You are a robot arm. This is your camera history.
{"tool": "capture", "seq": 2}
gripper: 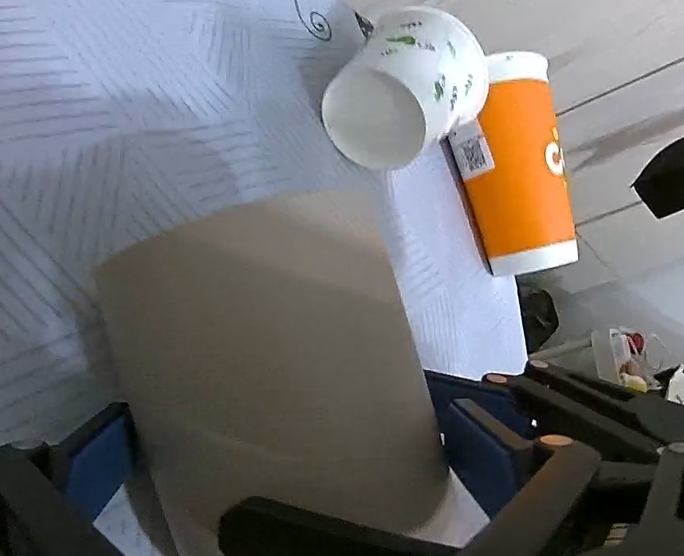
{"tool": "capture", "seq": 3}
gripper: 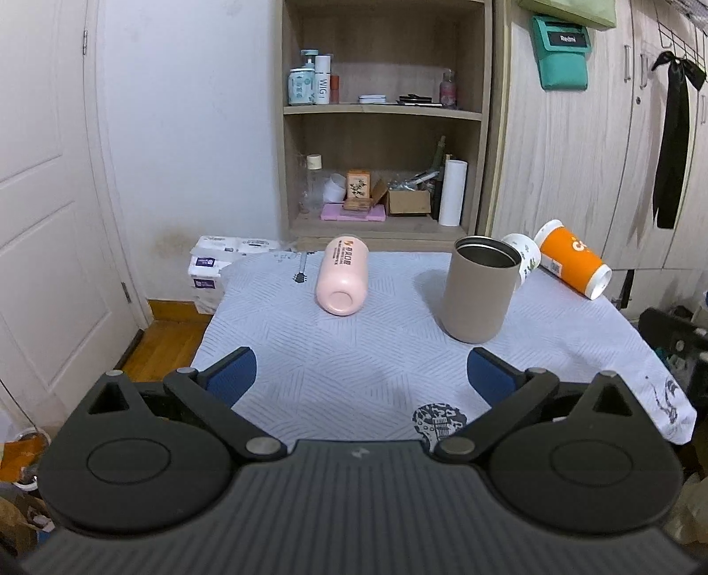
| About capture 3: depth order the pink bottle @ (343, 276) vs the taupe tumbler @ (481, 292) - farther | The pink bottle. |
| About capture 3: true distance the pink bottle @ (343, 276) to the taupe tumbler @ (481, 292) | 6in. |
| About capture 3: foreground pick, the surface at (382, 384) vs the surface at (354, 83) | The surface at (382, 384). |
